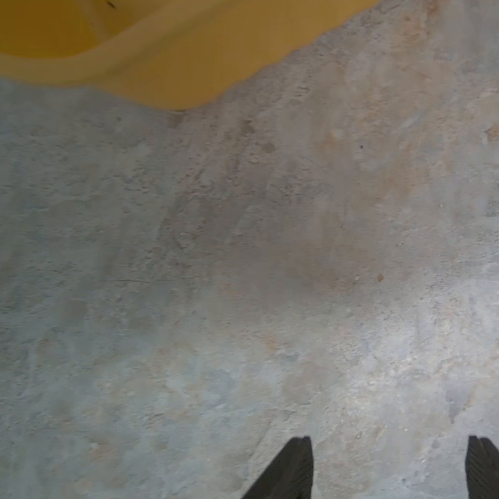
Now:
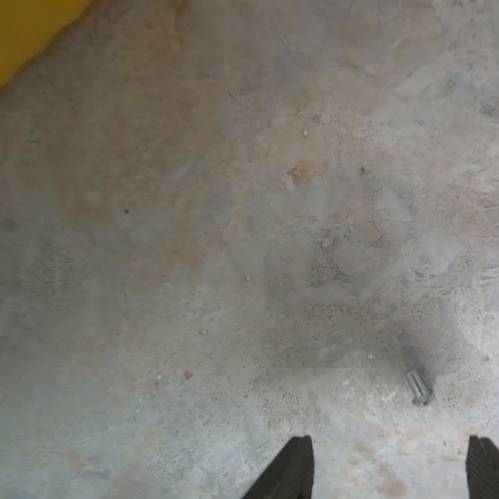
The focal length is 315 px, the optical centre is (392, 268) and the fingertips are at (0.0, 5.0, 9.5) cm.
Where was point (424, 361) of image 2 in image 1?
out of view
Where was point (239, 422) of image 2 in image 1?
[412, 319]
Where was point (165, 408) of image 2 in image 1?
[356, 304]
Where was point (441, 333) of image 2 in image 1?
out of view
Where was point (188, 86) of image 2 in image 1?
[427, 63]
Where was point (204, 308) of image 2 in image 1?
[404, 226]
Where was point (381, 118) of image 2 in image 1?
out of view
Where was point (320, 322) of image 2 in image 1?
[488, 244]
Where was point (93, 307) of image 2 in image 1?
[318, 218]
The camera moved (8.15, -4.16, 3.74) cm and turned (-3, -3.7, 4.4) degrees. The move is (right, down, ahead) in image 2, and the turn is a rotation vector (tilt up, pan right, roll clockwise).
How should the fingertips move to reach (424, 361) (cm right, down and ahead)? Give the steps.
In image 1: out of view, so can't triangulate
Estimated depth ≈ 11.5 cm
Right of the camera ≈ 1.1 cm
Down from the camera ≈ 3.2 cm
From the fingertips = (right, down, depth) − fingertips = (1.1, 3.2, 11.5) − (0.0, 5.0, 9.5) = (1.1, -1.8, 2.0) cm
Would closing now pinch that exact spot? no
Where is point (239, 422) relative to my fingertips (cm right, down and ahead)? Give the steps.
In image 1: (412, 319)
Lens distortion: small
With the camera's turn undone = (412, 319) rotated by (3, 3.7, -4.4) degrees = (436, 300)
Parallax in x = 436 − 239 = 197 px
Pixels from centre = 436 − 392 = 44 px
Depth = (focal length × move right − pixels from centre × move ahead) ÷ parallax = (315 × 8.15 − 44 × 3.74) ÷ 197 = (2567.25 − 164.56) ÷ 197 = 2402.69 ÷ 197 = 12.2 cm
Right of the camera ≈ -5.9 cm
Down from the camera ≈ 5.5 cm
From the fingertips = (right, down, depth) − fingertips = (-5.9, 5.5, 12.2) − (0.0, 5.0, 9.5) = (-5.9, 0.5, 2.7) cm
Would closing now pinch that exact spot? no
